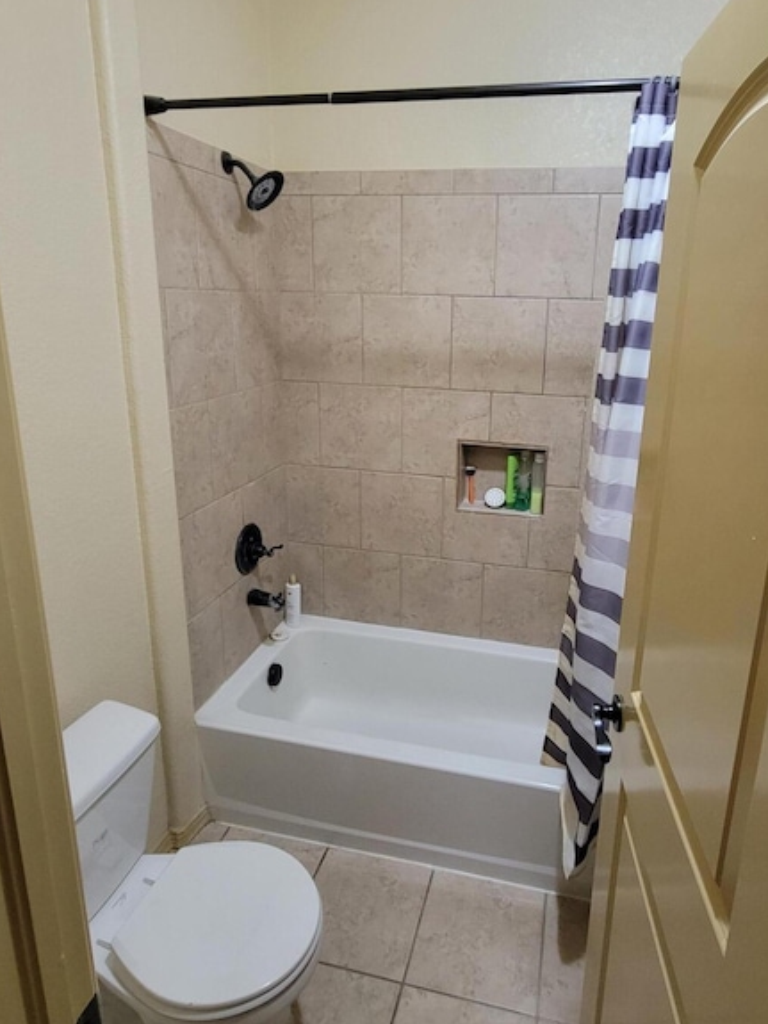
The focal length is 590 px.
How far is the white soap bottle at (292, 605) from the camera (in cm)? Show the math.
Edge pixels: (293, 575), (293, 628)
Actual size: about 20.7 cm
Apparent size = 628 - 575 = 53 px
Distance from the camera = focal length * actual size / apparent size = 590 * 20.7 / 53 = 230.4 cm
